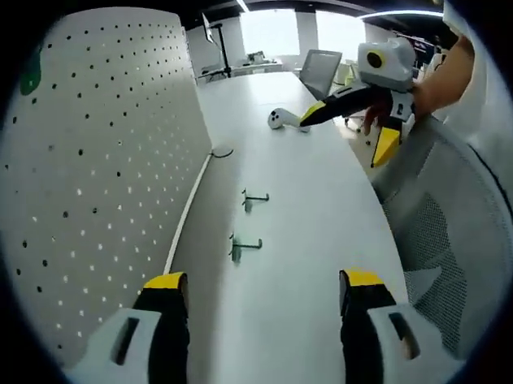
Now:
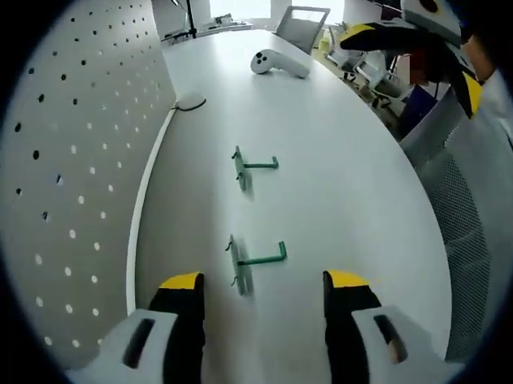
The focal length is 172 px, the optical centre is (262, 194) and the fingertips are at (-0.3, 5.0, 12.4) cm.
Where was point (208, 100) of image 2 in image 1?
[236, 148]
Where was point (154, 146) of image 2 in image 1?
[194, 185]
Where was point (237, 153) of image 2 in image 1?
[245, 190]
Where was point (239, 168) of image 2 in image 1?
[244, 199]
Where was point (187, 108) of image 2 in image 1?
[220, 155]
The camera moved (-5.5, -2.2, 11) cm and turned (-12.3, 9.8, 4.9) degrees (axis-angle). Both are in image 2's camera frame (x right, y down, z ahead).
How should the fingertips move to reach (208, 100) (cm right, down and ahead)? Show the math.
Same point in image 1: (236, 148)
Lens distortion: too large to triangulate
Estimated depth ≈ 25.2 cm
Right of the camera ≈ -9.2 cm
Down from the camera ≈ -16.0 cm
From the fingertips = (right, down, depth) - fingertips = (-9.2, -16.0, 25.2) - (-0.3, 5.0, 12.4) = (-8.9, -21.0, 12.8) cm
Between the fingers? no
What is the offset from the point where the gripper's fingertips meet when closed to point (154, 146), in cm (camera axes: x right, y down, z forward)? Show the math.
Same point in image 1: (194, 185)
Lens distortion: too large to triangulate
Estimated depth ≈ 18.5 cm
Right of the camera ≈ -14.0 cm
Down from the camera ≈ -6.2 cm
From the fingertips = (right, down, depth) - fingertips = (-14.0, -6.2, 18.5) - (-0.3, 5.0, 12.4) = (-13.7, -11.2, 6.1) cm
Between the fingers? no
